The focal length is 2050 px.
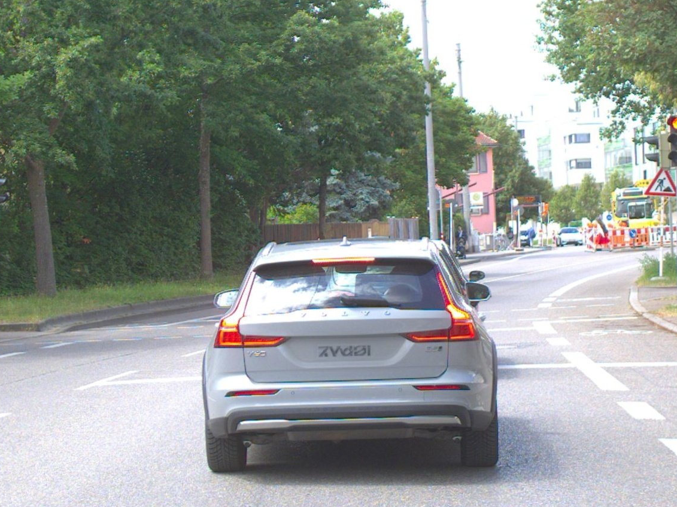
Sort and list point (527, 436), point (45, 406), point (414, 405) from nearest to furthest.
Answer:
point (414, 405)
point (527, 436)
point (45, 406)

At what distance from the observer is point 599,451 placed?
14277 mm

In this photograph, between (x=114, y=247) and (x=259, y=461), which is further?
(x=114, y=247)

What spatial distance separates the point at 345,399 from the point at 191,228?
52.0 metres

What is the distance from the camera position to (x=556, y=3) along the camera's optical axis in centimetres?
4790

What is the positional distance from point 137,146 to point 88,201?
2.04m

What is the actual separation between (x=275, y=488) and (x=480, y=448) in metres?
1.33

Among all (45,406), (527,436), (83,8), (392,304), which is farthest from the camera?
(83,8)

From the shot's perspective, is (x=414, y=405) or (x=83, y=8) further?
(x=83, y=8)

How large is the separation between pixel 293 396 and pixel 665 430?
14.4ft

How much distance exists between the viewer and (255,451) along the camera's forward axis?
1300cm

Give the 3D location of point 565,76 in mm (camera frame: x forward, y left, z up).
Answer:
(49445, -5427, 4228)

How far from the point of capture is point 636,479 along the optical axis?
41.5ft

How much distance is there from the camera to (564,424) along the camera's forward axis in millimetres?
16283

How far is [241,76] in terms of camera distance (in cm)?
5366

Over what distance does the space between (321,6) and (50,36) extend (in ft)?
47.6

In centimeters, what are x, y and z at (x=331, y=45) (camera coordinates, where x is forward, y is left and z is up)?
(5375, 19, 542)

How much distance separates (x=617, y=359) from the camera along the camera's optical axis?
77.3 feet

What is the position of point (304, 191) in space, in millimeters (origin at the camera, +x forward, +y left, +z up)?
(75152, 1219, 2285)

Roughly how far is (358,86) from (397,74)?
349 inches

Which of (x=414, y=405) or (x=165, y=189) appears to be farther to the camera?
(x=165, y=189)

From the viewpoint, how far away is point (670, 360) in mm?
23322

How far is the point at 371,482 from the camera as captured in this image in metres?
12.7
